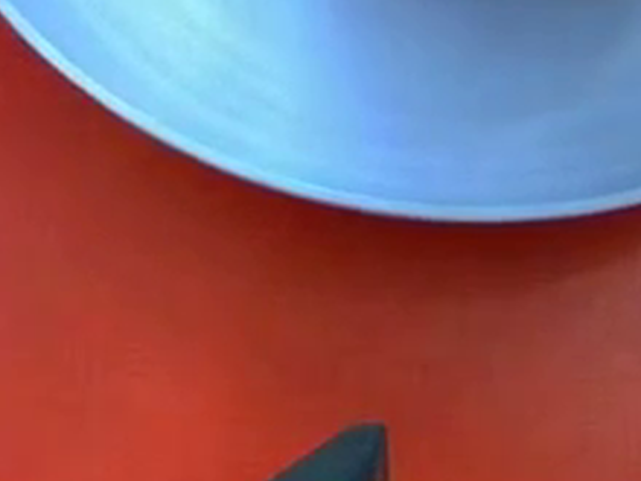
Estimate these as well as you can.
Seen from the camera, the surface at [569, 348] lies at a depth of 20.8 centimeters.
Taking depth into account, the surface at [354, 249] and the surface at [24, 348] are 7.6 centimeters apart.
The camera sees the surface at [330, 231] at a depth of 22.2 centimeters.
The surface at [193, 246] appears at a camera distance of 22.4 centimeters.
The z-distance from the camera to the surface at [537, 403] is 20.6 centimeters.
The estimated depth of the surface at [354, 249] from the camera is 22.0 centimeters.
